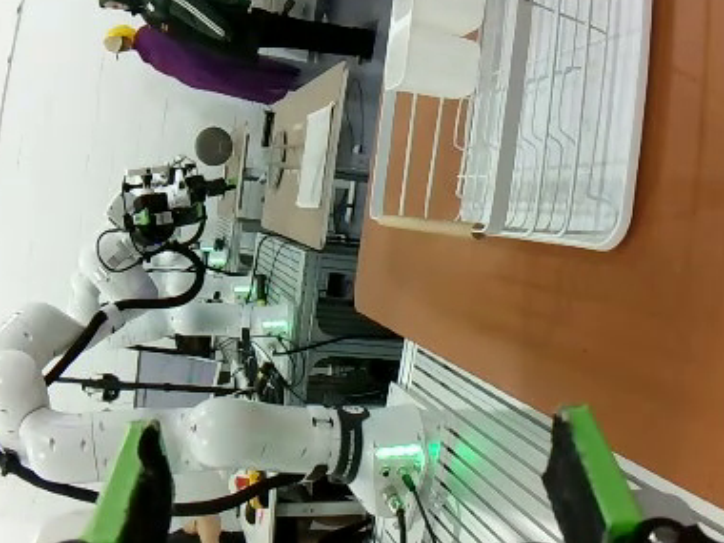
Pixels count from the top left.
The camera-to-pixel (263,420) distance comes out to 1.04 m.
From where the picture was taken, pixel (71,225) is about 4.23 m away.
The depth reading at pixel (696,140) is 0.52 m.
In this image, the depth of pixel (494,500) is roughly 0.92 m.
